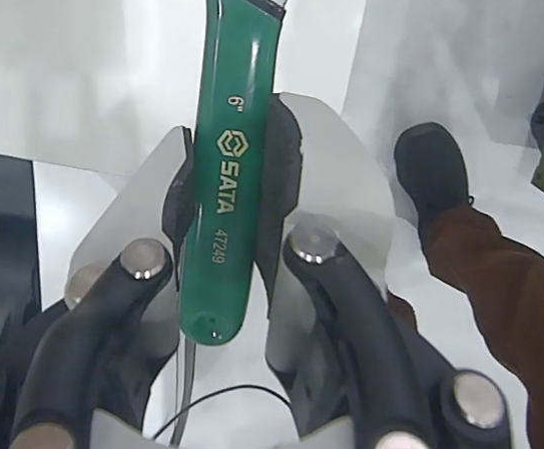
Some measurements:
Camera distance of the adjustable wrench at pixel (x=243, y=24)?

Approx. 0.11 metres

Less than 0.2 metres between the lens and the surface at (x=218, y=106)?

Yes

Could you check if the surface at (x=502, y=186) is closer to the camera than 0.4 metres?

No

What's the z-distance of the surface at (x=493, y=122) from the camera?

Approx. 0.82 metres

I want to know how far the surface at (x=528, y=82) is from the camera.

Approx. 0.79 metres

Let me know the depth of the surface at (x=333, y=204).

Approx. 0.10 metres

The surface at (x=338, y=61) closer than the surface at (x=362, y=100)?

Yes

